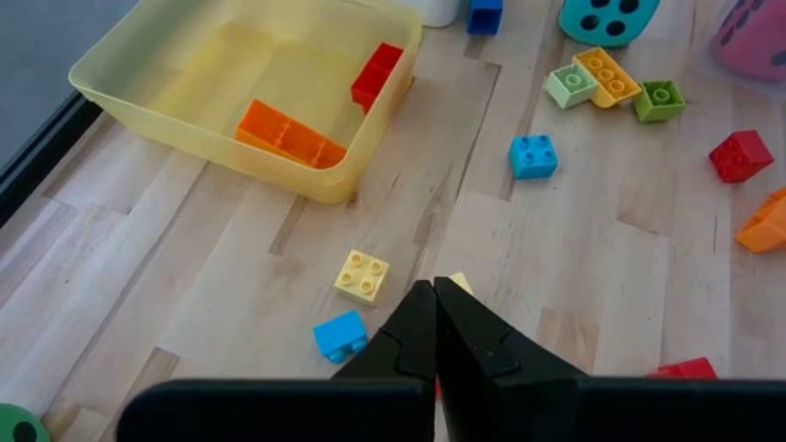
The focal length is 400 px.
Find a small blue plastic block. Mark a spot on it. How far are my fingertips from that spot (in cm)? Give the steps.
Where the fingertips would meet: pixel (433, 294), depth ≈ 11.0 cm
Small blue plastic block: pixel (339, 335), depth ≈ 26.4 cm
Forward = object depth - fingertip depth = 26.4 - 11.0 = 15.4 cm
Right of the fingertips ≈ -4.8 cm
Down from the fingertips ≈ 5.5 cm
Total distance = √(forward² + right² + down²) = √(15.4² + (-4.8)² + 5.5²) = 17.0 cm
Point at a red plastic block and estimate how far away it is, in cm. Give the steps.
Position in the image: (741, 157)
Edge pixels: (727, 138), (752, 175)
Size in the image = √((752 - 727)² + (175 - 138)²) = 45 px
Physical size ≈ 3.6 cm
Distance = focal length · physical size / size in the image = 400 · 3.6 / 45 = 32.0 cm
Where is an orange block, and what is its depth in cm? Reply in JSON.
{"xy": [763, 233], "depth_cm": 30.3}
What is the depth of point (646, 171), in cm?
35.2
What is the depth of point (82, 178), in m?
0.359
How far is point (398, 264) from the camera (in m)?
0.319
